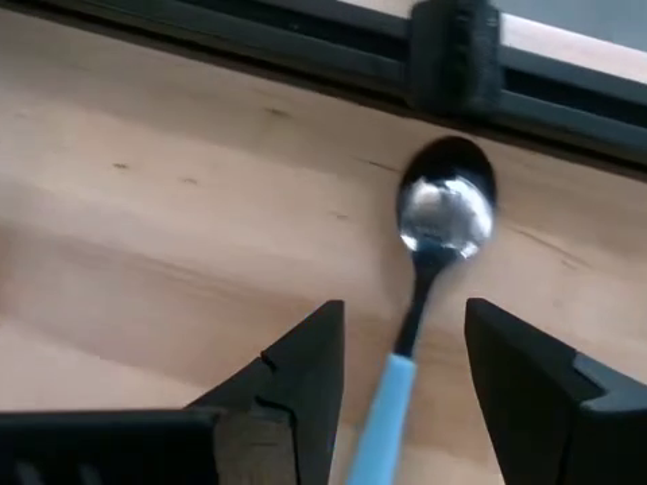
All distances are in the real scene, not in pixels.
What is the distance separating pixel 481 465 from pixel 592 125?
10.3cm

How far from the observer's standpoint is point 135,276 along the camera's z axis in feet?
0.457

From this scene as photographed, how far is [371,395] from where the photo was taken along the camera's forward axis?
0.128 m

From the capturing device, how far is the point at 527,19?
0.134 m

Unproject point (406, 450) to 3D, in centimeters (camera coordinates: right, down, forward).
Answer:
(2.4, 6.1, 12.6)

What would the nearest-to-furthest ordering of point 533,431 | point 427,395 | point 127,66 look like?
point 533,431 < point 427,395 < point 127,66

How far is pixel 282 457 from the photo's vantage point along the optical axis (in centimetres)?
5.4

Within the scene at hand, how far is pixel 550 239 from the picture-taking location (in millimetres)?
127

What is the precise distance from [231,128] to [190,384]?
0.260 feet

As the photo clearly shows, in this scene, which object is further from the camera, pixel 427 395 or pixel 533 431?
pixel 427 395

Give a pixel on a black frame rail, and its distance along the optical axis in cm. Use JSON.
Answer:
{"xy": [601, 116], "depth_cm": 11.6}

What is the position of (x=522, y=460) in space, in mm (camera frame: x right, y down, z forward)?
(34, 38, 72)

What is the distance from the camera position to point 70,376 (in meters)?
0.138

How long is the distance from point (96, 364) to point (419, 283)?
100 mm

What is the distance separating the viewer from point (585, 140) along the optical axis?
11.9 cm

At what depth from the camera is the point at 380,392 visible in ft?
0.401

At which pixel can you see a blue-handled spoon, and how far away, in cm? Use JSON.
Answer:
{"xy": [440, 217], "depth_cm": 12.6}

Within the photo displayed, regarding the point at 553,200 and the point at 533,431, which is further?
the point at 553,200

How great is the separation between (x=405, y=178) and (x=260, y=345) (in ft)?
0.218
